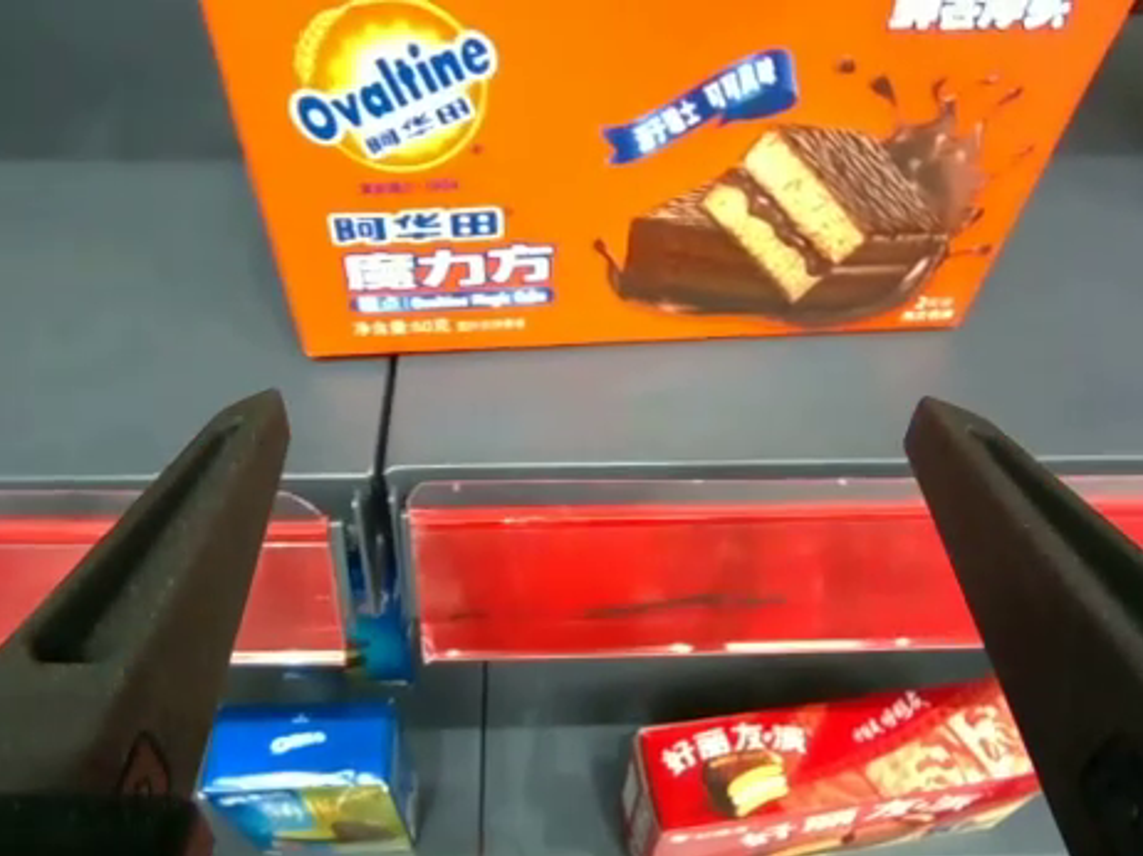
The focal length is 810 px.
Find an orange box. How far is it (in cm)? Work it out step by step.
Position in the image: (575, 171)
Edge pixels: (253, 178), (1035, 178)
Apparent size = 1035 - 253 = 782 px
True size ≈ 17.9 cm
Depth = focal length × true size / apparent size = 810 × 17.9 / 782 = 18.5 cm
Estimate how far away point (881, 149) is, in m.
0.181
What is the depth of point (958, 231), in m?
0.199
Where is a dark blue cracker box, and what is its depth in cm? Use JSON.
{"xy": [310, 783], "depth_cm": 41.8}
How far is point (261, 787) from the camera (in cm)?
41.7
